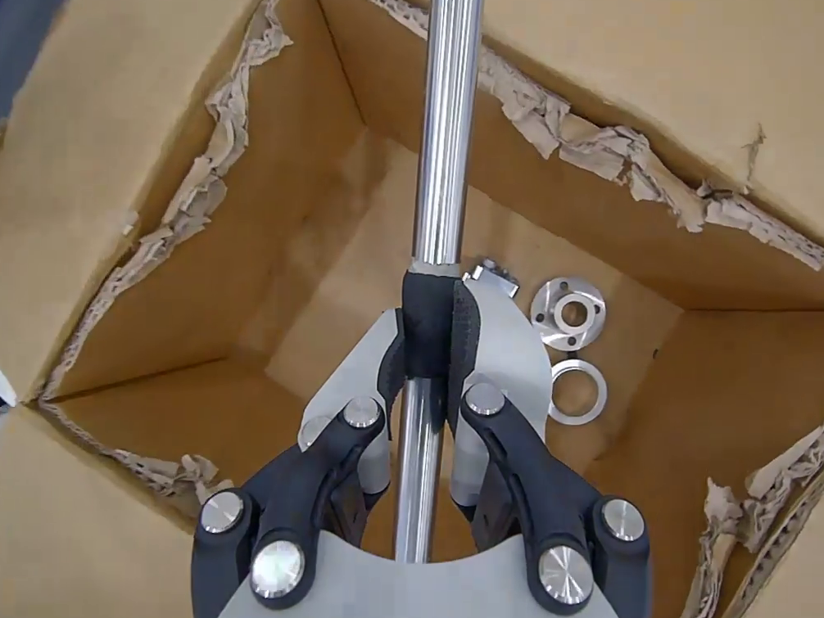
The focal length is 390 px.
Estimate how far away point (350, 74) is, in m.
0.233
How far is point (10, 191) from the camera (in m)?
0.178
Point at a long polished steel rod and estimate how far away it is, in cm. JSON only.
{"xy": [454, 114], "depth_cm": 10.7}
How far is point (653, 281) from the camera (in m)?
0.284
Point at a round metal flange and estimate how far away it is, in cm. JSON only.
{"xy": [570, 313], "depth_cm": 30.3}
